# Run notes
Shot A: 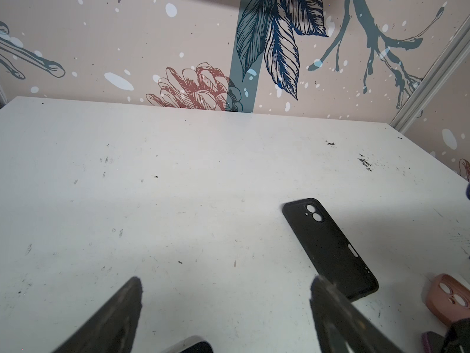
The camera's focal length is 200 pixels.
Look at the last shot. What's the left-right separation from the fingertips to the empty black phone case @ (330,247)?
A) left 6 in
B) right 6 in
B

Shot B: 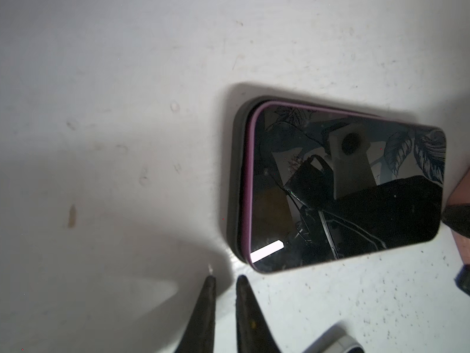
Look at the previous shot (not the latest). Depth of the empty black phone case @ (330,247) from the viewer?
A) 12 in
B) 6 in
A

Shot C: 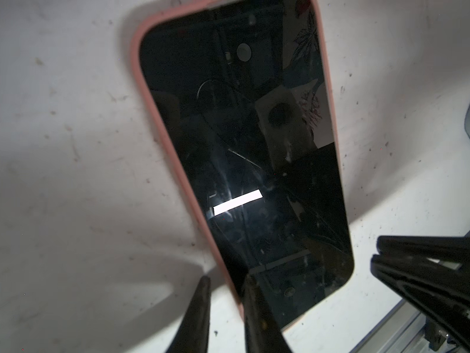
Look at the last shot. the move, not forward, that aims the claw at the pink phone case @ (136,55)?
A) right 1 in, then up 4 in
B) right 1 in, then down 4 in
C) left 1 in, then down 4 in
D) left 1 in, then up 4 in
D

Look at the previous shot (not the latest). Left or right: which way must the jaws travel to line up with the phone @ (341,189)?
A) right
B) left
A

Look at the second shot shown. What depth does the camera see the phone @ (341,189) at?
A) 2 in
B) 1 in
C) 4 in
C

